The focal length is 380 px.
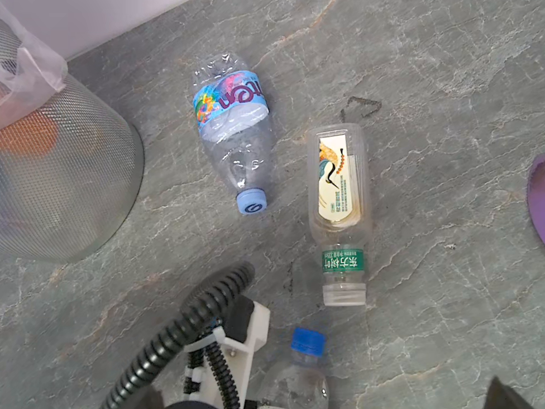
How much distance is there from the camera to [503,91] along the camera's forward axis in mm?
361

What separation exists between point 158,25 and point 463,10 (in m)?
0.47

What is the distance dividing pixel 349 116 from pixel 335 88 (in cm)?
4.3

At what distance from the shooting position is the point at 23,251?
0.48 meters

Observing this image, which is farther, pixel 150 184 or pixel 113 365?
pixel 150 184

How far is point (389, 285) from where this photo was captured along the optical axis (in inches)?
14.05

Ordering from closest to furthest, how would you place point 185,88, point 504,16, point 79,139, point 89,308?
point 504,16 → point 79,139 → point 89,308 → point 185,88

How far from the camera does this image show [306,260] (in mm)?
402

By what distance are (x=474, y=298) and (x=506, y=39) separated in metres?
0.26

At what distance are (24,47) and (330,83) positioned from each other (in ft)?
1.04

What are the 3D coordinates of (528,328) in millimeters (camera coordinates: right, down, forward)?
(218, 98, 295)

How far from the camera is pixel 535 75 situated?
0.35m

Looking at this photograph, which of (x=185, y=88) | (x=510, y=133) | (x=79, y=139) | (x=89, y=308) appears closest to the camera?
(x=510, y=133)

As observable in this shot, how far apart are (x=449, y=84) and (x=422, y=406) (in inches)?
11.96

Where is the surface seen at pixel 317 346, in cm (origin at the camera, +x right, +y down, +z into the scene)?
(4.4, 12.1, 34.4)

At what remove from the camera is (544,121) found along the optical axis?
336mm

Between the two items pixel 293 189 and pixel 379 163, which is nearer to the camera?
pixel 379 163

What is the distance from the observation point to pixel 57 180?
0.44m

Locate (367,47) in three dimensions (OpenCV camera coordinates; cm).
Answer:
(12.0, -18.1, 45.0)

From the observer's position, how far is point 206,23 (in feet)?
1.92

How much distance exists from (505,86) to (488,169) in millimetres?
90

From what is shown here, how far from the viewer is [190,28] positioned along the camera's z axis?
23.53 inches

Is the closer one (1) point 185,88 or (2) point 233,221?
(2) point 233,221
